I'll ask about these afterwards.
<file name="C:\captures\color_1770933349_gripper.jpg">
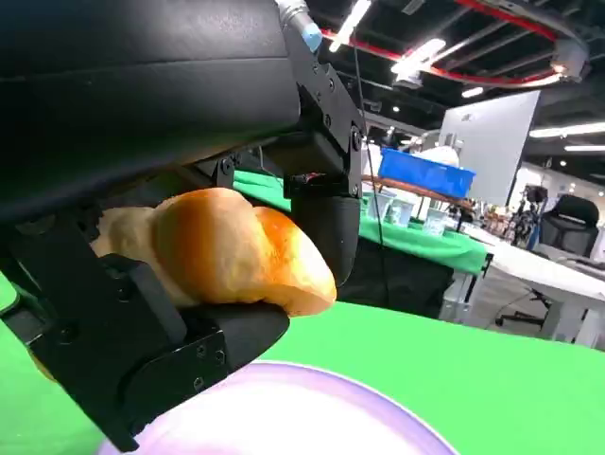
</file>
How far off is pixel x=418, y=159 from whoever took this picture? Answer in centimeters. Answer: Maybe 93.1 centimeters.
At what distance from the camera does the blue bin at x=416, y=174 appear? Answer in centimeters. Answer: That's 93.7 centimeters.
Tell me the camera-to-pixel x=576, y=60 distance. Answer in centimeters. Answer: It's roughly 387.6 centimeters from the lens.
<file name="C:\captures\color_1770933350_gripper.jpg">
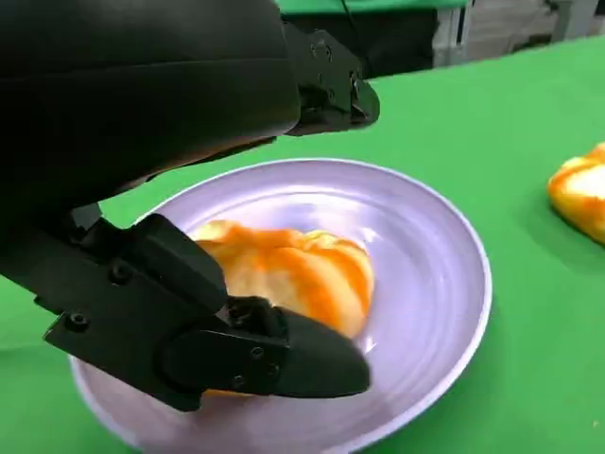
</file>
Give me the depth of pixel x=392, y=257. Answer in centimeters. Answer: Approximately 20.7 centimeters.
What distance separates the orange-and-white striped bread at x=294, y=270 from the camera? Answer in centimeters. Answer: Depth: 14.6 centimeters.
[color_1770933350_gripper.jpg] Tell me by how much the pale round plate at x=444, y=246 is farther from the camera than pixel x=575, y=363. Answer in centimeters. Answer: Just about 4.1 centimeters.
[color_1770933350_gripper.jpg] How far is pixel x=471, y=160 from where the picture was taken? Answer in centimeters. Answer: Roughly 29.5 centimeters from the viewpoint.
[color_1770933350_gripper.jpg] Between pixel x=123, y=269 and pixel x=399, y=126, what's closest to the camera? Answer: Closer: pixel x=123, y=269
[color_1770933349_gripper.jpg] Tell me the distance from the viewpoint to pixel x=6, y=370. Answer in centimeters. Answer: It's roughly 23.1 centimeters from the lens.
